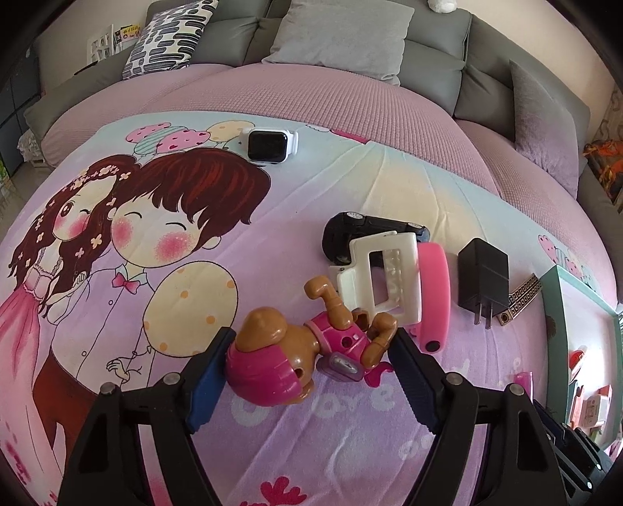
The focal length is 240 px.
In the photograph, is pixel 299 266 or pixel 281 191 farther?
pixel 281 191

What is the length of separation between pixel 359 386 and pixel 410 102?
58.2cm

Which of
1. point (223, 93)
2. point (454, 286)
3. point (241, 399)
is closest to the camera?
point (241, 399)

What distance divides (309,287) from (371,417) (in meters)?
0.082

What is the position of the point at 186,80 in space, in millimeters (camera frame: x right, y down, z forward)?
(-357, -508, 489)

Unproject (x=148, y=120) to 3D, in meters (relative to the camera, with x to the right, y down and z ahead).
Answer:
(-0.253, -0.213, 0.269)

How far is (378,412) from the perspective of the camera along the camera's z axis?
0.108 meters

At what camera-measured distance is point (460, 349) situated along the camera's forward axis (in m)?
0.133

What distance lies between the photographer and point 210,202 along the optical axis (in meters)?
0.173

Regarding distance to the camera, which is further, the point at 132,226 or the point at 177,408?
the point at 132,226

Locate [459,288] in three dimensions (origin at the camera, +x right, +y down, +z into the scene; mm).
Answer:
(116, 26, 161)

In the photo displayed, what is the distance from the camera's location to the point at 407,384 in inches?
3.23

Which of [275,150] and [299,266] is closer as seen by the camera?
[299,266]

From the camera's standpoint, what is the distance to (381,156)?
0.251 m

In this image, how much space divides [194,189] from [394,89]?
1.949 ft

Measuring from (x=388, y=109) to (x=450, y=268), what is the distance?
1.146ft

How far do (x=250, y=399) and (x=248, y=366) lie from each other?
0.056 ft

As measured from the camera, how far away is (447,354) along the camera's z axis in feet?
0.429

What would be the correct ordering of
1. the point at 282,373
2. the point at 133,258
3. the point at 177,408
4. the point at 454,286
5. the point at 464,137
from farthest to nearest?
the point at 464,137
the point at 454,286
the point at 133,258
the point at 282,373
the point at 177,408

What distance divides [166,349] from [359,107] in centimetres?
42.6

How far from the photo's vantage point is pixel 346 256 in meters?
0.145

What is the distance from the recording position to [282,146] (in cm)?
20.5

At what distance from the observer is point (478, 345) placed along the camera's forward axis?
0.135 metres
